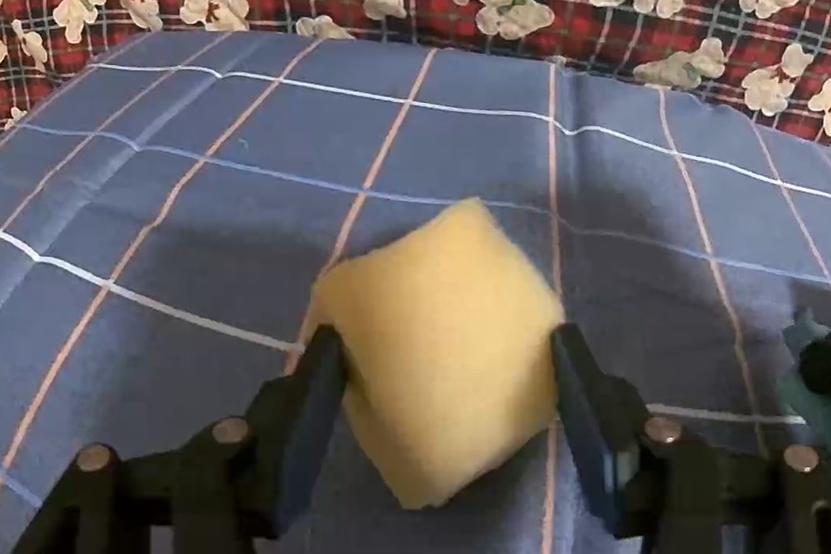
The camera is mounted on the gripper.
Moving the yellow sponge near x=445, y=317 over to the blue cloth near x=114, y=274 requires a horizontal shift in the frame to the left.
In distance from the camera, the yellow sponge compared with the blue cloth near x=114, y=274 is closer.
